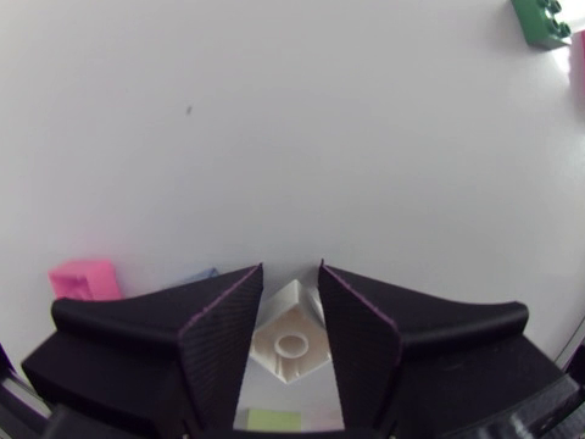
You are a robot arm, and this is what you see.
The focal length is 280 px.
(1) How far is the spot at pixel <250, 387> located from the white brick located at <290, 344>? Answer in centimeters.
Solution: roughly 4.4 cm
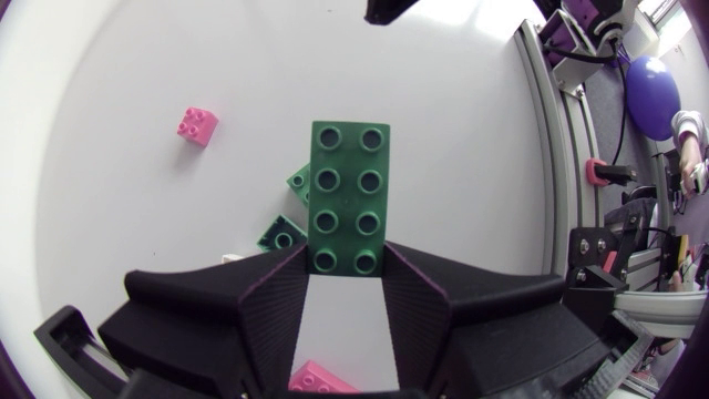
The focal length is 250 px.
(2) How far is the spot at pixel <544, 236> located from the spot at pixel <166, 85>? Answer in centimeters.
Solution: roughly 47.2 cm
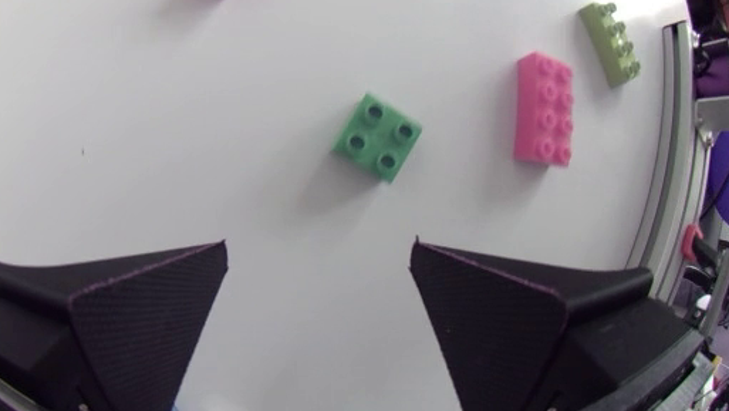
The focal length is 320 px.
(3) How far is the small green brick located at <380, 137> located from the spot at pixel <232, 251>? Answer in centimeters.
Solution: roughly 9.5 cm
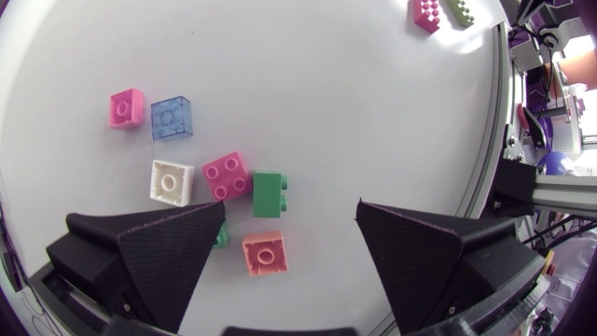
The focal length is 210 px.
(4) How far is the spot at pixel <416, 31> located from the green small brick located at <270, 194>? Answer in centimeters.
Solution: roughly 24.8 cm
